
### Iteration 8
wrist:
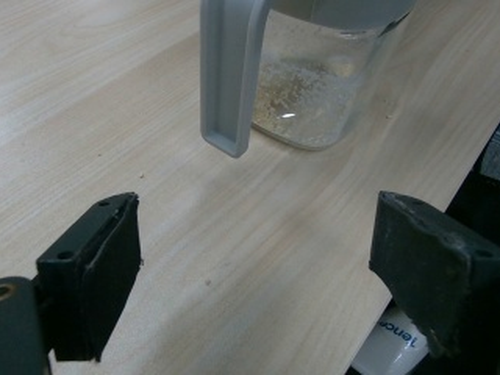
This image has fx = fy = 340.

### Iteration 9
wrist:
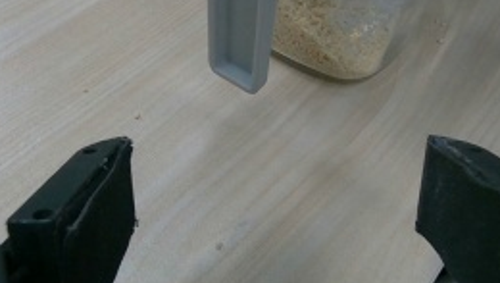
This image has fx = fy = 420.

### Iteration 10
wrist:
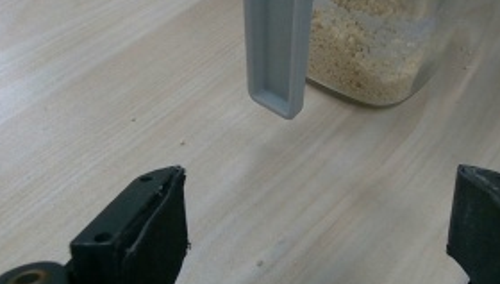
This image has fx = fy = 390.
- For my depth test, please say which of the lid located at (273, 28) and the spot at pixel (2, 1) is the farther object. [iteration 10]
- Comparing how far the lid located at (273, 28) and the spot at pixel (2, 1) are from the camera, the farther is the spot at pixel (2, 1).
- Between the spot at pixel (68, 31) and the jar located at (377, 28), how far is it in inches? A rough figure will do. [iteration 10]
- Going straight from the jar located at (377, 28) to the spot at pixel (68, 31) covers 7 in.
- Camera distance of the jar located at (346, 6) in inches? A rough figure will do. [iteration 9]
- From where the picture was taken, the jar located at (346, 6) is about 6 in away.
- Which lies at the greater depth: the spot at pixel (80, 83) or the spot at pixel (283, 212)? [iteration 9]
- Of the spot at pixel (80, 83) and the spot at pixel (283, 212), the one sitting further away is the spot at pixel (80, 83).
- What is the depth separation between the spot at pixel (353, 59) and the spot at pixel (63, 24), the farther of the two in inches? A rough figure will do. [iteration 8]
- The extra depth of the spot at pixel (63, 24) over the spot at pixel (353, 59) is 4 in.
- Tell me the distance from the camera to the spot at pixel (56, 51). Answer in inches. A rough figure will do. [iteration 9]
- From the lens, the spot at pixel (56, 51) is about 7 in away.
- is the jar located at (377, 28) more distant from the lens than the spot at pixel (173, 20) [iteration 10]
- nope
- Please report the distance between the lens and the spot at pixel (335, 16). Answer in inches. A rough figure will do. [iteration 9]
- The depth of the spot at pixel (335, 16) is 6 in.
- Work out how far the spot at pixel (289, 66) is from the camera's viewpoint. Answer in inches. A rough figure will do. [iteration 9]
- Measured from the camera, the spot at pixel (289, 66) is 7 in away.
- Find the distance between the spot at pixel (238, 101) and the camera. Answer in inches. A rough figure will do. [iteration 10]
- From where the picture was taken, the spot at pixel (238, 101) is about 7 in away.
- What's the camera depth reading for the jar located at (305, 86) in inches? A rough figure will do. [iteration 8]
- The image puts the jar located at (305, 86) at a depth of 6 in.
